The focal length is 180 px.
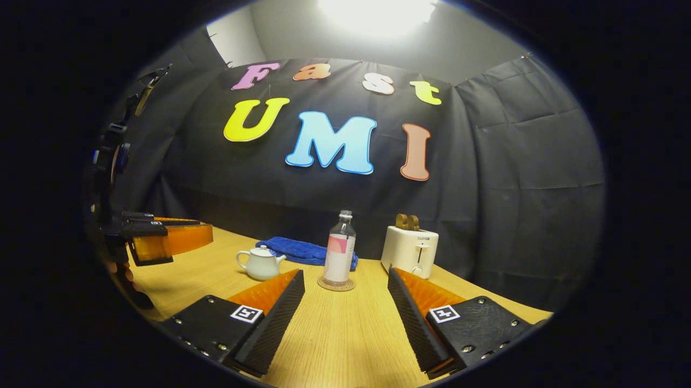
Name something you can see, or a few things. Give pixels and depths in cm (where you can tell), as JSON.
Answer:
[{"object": "clear plastic water bottle", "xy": [339, 249]}, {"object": "white toaster", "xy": [409, 250], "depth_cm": 36.9}, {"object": "round woven coaster", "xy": [336, 283], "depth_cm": 31.9}, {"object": "folded blue towel", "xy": [305, 250], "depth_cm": 46.5}, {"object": "light wooden table", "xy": [334, 334]}, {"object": "small white ceramic teapot", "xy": [260, 264], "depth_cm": 27.9}]

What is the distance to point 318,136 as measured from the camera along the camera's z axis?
59.2 cm

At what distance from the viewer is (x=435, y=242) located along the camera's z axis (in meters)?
0.369

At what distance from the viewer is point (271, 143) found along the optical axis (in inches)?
22.74

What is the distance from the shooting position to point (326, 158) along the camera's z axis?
0.584 m

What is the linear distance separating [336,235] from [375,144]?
0.446m

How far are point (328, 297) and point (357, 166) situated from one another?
1.545 feet

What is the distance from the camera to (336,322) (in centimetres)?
19.5

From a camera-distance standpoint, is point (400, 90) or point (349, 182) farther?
point (400, 90)

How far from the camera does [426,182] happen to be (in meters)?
0.626

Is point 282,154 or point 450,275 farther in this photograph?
point 282,154

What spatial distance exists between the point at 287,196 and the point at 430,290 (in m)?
0.548

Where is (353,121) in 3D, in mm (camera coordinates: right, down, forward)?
(25, -345, 616)

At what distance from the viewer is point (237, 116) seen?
0.571 metres

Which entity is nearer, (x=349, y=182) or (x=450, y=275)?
(x=450, y=275)

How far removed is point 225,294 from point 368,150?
63.4cm

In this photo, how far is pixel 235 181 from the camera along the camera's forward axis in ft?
1.835

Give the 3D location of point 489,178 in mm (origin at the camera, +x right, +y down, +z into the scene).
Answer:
(643, -102, 577)
